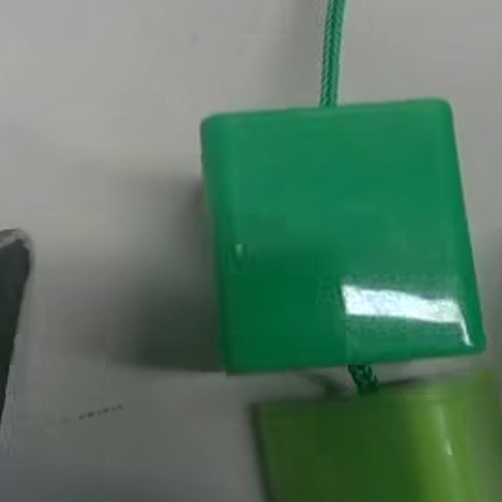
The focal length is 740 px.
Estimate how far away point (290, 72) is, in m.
0.11
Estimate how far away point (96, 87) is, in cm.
10.8
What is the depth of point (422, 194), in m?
0.08
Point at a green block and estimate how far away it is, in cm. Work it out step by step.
Position in the image: (335, 203)
Endpoints: (330, 108), (354, 363)
Apparent size = sqrt((354 - 330)^2 + (363 - 108)^2) = 256 px
Actual size ≈ 2.7 cm
Distance = focal length * actual size / apparent size = 740 * 2.7 / 256 = 7.8 cm
